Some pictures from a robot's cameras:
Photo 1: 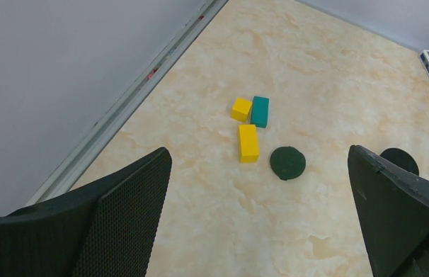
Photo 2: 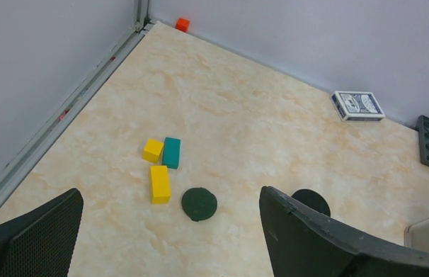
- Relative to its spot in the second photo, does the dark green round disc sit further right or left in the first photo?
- Right
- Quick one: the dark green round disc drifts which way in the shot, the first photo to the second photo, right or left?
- Left
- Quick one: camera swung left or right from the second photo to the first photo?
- Left
